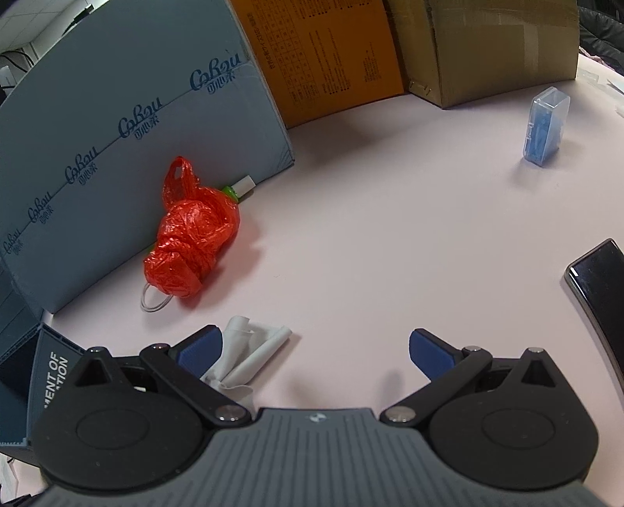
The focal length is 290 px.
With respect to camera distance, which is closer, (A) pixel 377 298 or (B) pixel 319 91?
(A) pixel 377 298

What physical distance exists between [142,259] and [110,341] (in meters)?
0.115

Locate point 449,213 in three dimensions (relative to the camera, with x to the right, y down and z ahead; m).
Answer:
(0.114, -0.038, 0.225)

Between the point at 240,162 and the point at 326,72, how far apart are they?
0.639 ft

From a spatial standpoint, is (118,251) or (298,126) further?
(298,126)

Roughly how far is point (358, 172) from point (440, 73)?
7.34 inches

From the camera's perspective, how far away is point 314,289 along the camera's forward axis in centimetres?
22.1

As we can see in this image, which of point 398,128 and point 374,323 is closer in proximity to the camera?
point 374,323

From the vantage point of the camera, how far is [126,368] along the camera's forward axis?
0.253ft

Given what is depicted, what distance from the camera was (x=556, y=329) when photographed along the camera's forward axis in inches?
5.43

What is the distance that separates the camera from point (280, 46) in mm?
318

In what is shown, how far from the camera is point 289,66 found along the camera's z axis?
0.343 m

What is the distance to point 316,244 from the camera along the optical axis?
0.819 feet

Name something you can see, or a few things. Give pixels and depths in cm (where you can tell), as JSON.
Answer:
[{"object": "dark phone", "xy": [601, 281]}, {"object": "knotted red plastic bag", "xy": [191, 242], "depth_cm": 22.4}, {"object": "orange box", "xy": [327, 58], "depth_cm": 34.0}, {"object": "grey-blue carton", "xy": [116, 137], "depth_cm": 22.9}]

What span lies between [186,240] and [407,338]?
0.186 meters

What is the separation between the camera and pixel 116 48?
169 millimetres

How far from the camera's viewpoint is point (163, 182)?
0.263 metres

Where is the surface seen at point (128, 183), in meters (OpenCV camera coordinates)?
(-0.209, -0.084, 0.268)
